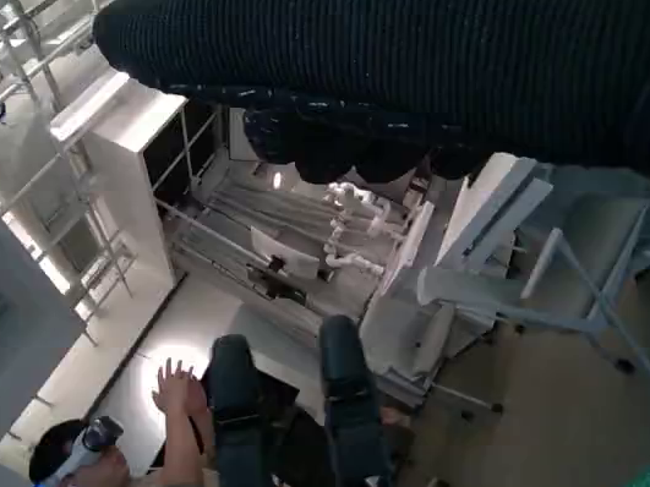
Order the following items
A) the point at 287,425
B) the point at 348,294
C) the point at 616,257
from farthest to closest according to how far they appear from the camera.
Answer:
the point at 348,294
the point at 287,425
the point at 616,257

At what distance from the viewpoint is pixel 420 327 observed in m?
3.188

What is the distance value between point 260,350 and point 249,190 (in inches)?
67.72

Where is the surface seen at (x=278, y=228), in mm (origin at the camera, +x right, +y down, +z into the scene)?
(-472, -158, 5017)

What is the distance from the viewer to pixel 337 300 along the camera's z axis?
4.521 m

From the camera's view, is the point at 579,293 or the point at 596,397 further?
the point at 596,397

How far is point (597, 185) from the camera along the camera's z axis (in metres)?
1.621

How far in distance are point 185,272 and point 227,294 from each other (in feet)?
1.514

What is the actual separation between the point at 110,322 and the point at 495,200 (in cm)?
382.6

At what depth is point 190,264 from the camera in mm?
4620

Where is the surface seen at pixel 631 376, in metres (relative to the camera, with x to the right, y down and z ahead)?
(1.041, 0.451, 1.684)

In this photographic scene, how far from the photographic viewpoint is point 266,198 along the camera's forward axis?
202.80 inches

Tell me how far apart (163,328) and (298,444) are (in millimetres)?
2232

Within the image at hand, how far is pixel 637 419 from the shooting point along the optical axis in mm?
1558

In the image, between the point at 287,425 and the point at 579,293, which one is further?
the point at 287,425

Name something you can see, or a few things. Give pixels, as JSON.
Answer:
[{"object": "glove", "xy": [447, 47]}]

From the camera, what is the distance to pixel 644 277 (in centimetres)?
186.3

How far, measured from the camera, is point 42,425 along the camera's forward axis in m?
3.881
